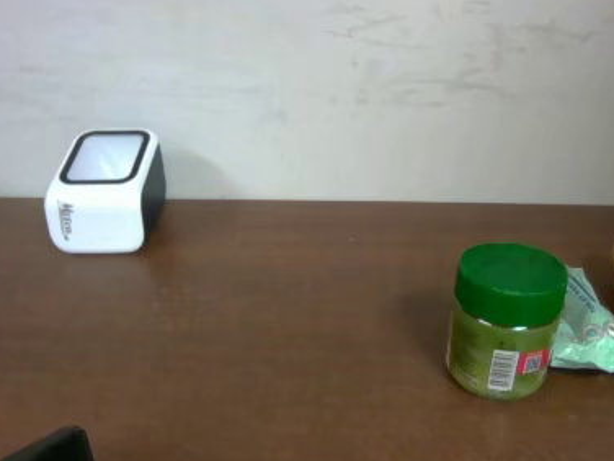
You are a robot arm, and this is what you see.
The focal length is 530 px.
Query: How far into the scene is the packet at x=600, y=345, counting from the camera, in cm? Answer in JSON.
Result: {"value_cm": 34.9}
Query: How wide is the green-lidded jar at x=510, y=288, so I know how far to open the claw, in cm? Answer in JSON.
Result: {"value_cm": 6.0}
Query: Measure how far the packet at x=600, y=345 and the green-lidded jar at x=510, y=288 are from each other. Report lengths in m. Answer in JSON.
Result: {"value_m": 0.092}
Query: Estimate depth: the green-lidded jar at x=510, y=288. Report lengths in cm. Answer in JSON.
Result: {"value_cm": 30.8}
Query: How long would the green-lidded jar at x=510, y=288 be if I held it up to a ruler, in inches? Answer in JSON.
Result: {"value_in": 4.0}
